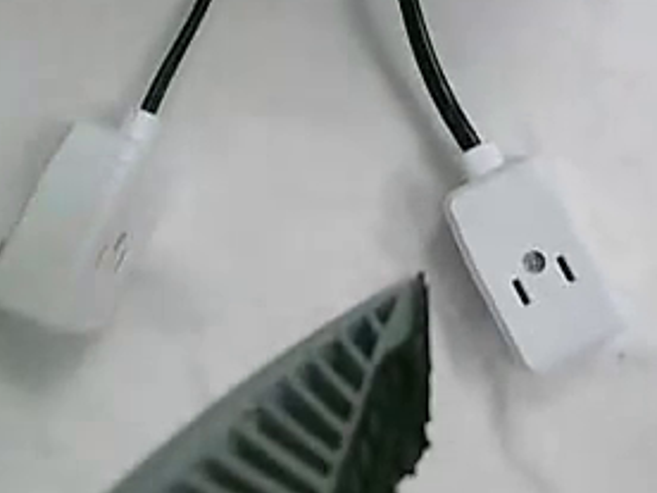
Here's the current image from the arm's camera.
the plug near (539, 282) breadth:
0.027 meters
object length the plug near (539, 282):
0.056 meters
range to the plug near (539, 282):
0.258 meters
